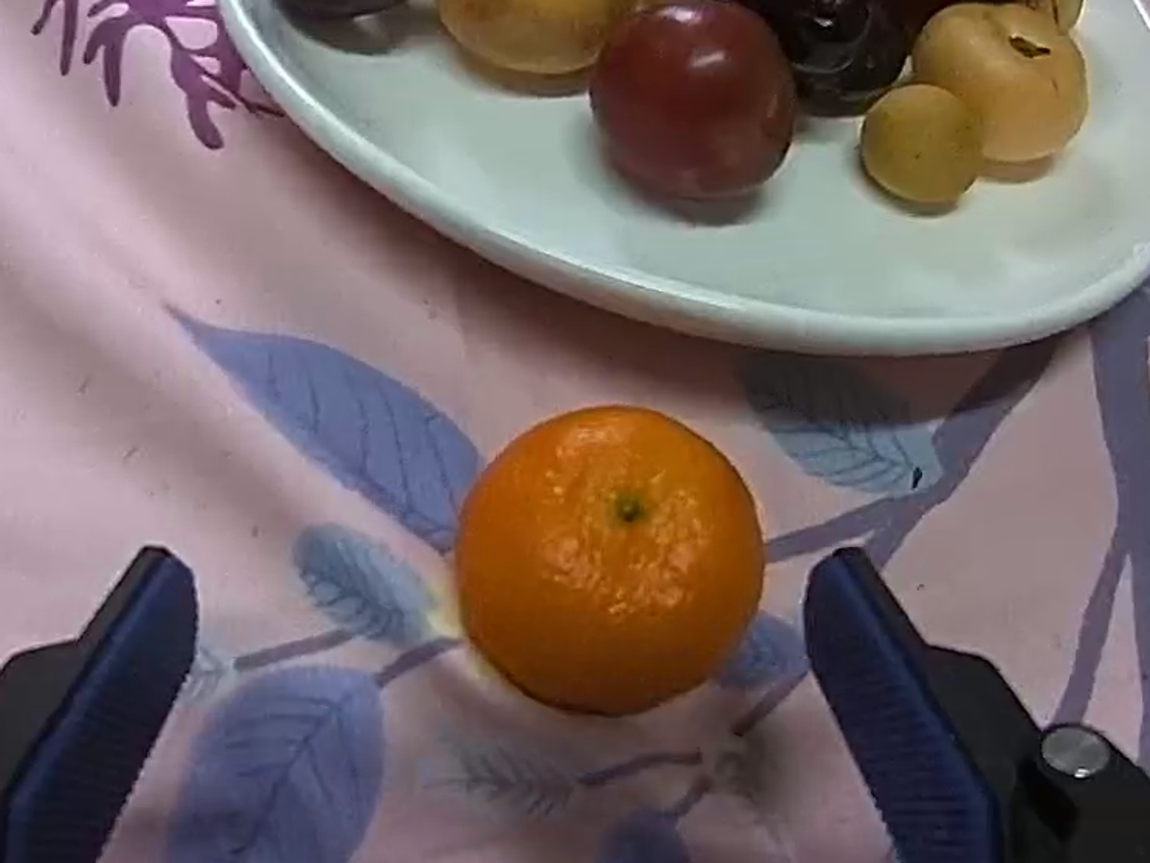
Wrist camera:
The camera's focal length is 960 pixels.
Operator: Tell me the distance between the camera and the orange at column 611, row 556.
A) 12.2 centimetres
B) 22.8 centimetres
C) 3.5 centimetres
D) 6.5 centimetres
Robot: A
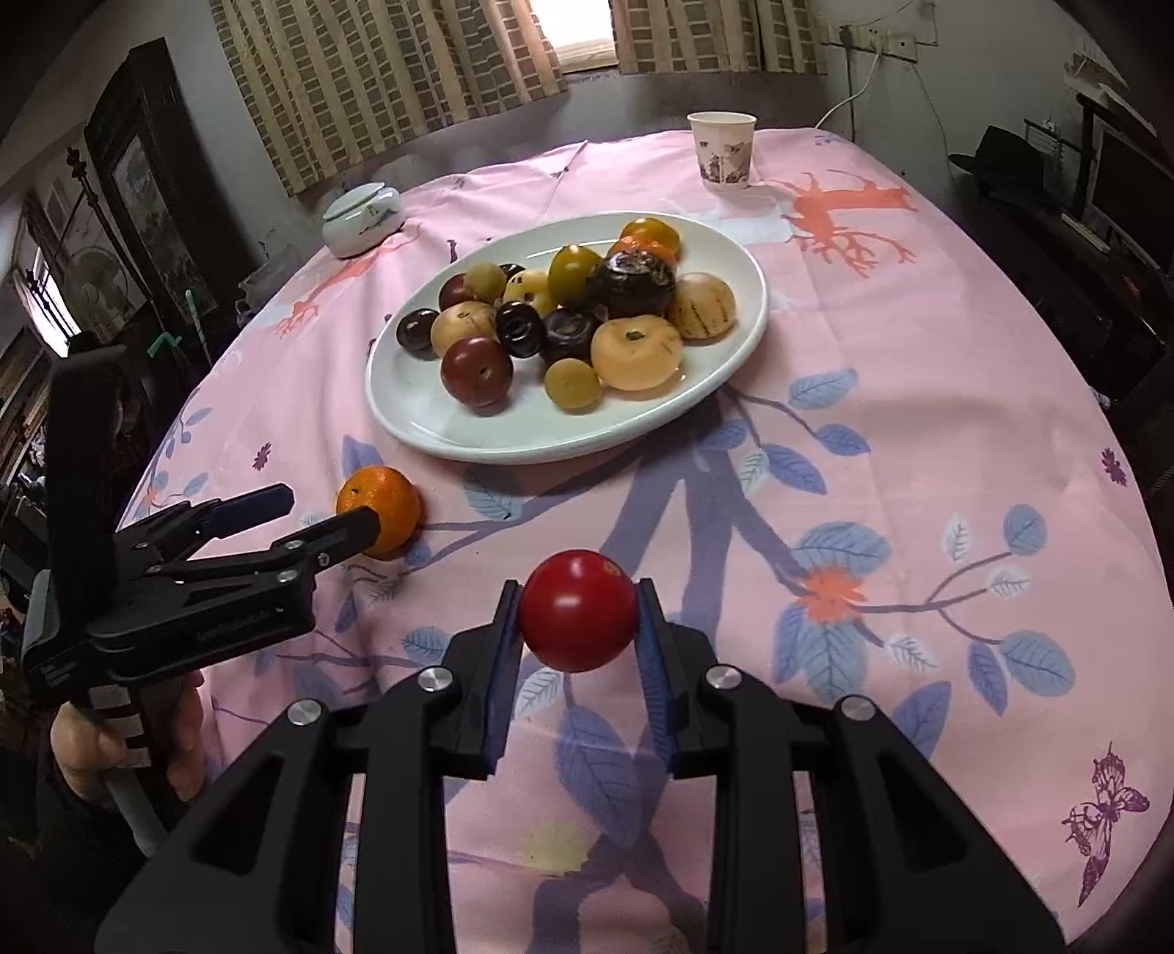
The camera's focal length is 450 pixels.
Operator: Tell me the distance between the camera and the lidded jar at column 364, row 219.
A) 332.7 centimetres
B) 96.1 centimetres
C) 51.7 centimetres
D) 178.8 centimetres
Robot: C
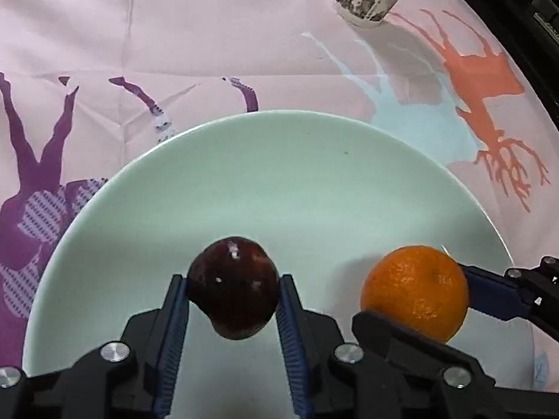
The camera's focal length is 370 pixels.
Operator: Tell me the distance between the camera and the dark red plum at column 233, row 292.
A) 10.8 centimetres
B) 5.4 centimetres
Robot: A
